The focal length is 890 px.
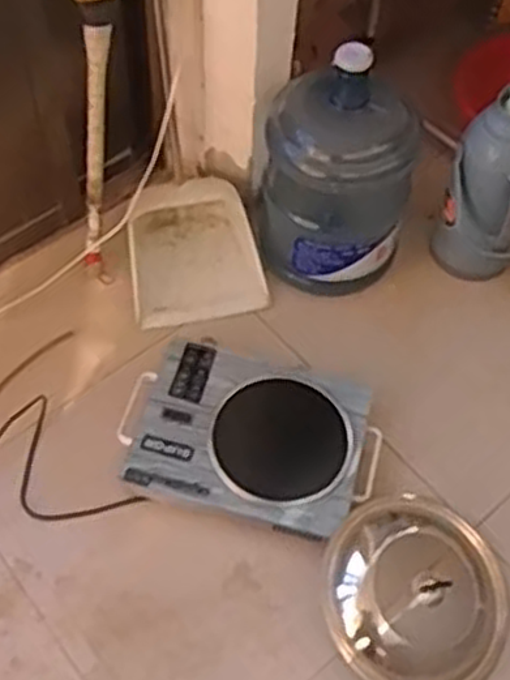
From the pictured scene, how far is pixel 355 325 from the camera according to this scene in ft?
5.239

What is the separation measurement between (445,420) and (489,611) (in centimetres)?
34.2

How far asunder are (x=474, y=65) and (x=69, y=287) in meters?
0.915

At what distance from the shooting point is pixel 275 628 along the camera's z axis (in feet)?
4.284

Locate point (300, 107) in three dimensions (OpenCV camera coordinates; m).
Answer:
(0.072, -0.367, 1.373)

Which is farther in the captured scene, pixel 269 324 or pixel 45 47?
pixel 269 324

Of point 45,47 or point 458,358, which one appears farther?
point 458,358

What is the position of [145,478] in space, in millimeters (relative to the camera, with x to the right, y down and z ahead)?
(-169, 211, 1390)

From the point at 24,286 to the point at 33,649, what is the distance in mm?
661

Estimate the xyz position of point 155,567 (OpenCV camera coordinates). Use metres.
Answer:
(-0.148, 0.337, 1.357)

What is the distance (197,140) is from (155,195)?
0.131 m

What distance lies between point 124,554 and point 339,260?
1.950 feet

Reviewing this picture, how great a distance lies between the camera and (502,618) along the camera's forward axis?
1.327 m

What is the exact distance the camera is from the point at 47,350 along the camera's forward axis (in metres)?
1.532

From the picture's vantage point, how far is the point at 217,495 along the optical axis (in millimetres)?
1370

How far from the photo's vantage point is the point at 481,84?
170.3 centimetres

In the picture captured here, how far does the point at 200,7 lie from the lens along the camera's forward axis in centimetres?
134.2

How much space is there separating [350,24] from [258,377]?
73.2cm

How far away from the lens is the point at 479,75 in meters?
1.726

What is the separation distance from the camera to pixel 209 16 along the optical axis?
135.9cm

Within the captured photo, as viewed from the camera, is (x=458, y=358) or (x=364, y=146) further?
(x=458, y=358)
